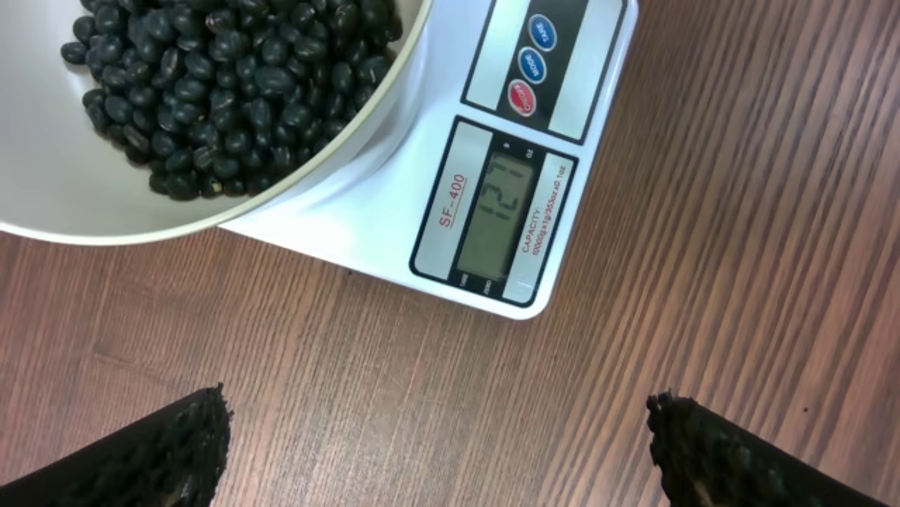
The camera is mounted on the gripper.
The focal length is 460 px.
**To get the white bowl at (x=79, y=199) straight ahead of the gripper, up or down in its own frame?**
The gripper should go up.

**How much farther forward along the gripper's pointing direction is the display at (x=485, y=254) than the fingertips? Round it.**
The display is 10cm ahead.

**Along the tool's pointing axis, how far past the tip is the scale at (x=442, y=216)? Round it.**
The scale is 11cm ahead.

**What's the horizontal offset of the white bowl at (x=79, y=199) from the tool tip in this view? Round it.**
Approximately 11cm to the left.

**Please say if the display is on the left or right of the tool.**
From what I can see, right.

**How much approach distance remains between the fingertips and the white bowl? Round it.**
I'd say 6cm.

